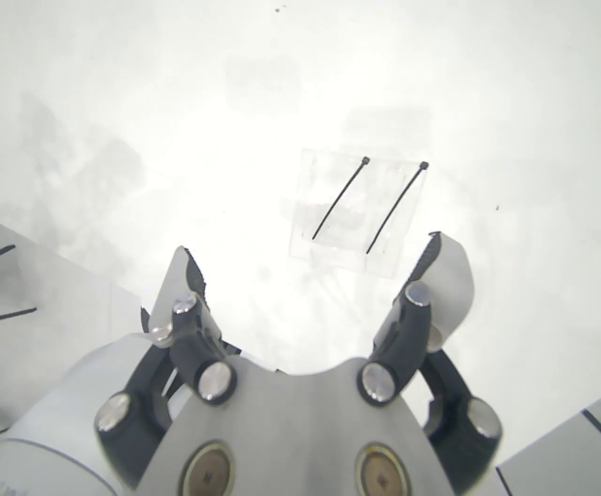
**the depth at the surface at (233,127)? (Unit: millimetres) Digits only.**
205

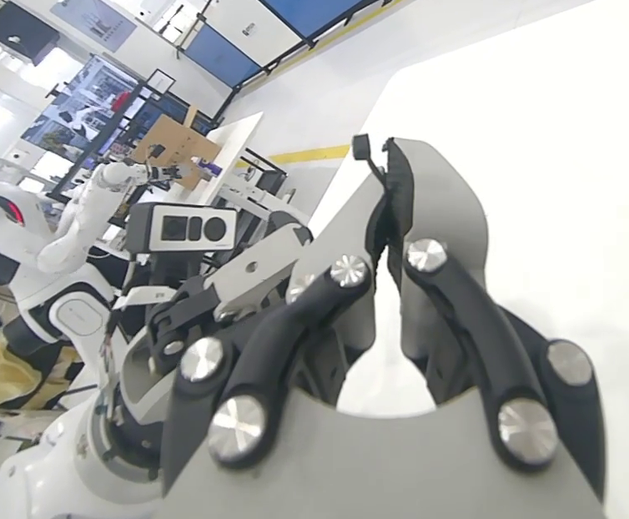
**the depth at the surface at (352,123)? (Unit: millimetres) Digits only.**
2517

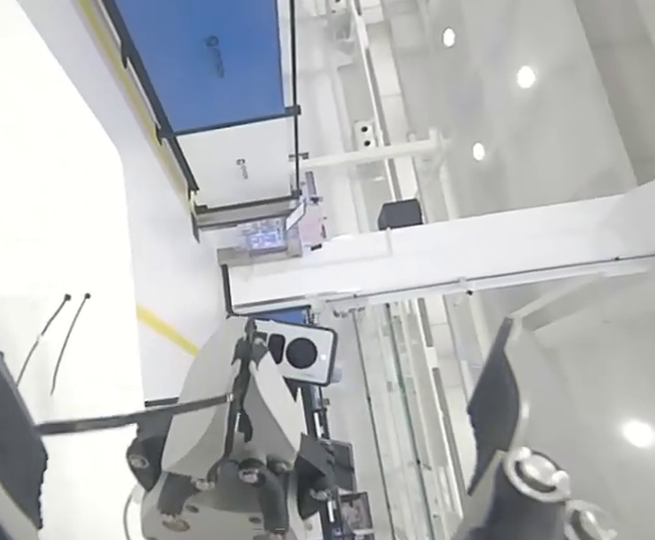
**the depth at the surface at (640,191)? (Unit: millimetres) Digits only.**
3355

